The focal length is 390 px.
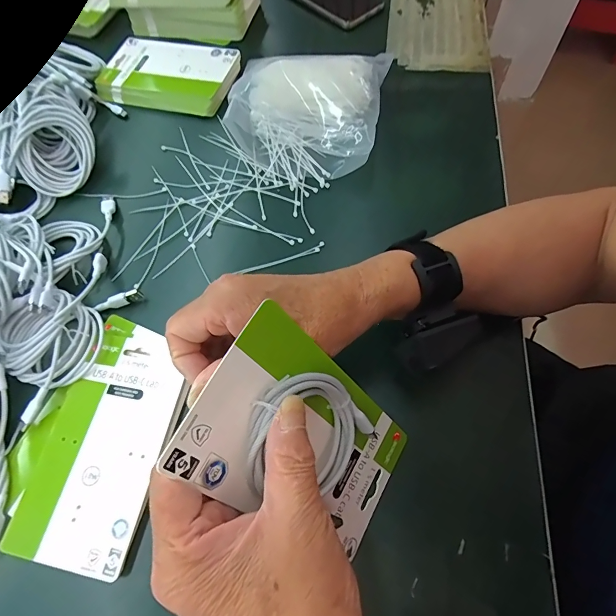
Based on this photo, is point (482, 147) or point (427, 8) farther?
point (427, 8)

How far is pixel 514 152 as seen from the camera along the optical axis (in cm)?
157.6

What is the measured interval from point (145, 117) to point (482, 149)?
16.25 inches

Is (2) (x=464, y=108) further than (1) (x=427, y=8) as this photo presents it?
No

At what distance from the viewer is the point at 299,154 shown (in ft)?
1.441

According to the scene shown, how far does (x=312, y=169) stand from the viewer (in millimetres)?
427

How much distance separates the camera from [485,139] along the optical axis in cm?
42.5

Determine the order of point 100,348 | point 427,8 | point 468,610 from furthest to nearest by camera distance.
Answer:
1. point 427,8
2. point 100,348
3. point 468,610

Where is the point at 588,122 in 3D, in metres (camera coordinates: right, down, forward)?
(0.991, -0.657, 1.366)

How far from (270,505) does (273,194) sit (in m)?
0.325

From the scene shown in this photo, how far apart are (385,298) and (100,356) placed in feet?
0.867

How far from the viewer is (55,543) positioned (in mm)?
290

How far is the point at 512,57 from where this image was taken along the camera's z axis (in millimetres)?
1232

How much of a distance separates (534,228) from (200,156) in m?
0.361

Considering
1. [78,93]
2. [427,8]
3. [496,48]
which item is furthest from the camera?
[496,48]

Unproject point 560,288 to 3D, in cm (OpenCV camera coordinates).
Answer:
(19.9, -1.5, 30.4)

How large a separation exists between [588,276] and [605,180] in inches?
65.24

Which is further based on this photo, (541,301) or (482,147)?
(482,147)

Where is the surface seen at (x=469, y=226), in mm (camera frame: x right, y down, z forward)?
(126, -64, 302)

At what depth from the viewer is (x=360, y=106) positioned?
1.433ft

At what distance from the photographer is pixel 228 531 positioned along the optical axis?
17.7cm

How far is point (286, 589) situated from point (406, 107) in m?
0.482

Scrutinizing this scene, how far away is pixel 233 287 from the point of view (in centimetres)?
22.9
